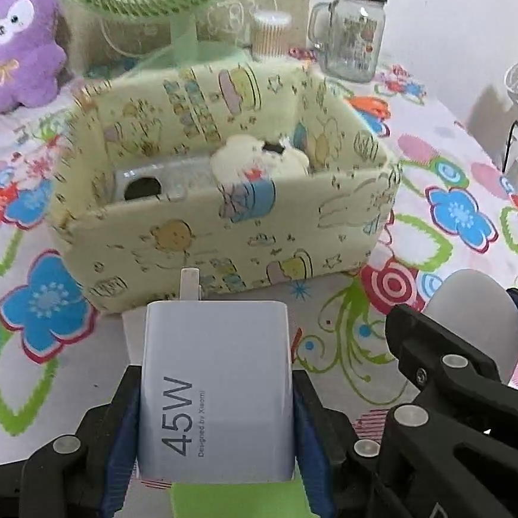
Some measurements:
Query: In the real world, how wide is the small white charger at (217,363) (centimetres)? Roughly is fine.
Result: 4 centimetres
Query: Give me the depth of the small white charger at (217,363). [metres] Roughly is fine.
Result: 0.10 metres
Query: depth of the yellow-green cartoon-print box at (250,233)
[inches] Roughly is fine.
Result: 8 inches
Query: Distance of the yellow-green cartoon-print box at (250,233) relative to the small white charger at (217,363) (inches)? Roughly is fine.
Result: 4 inches
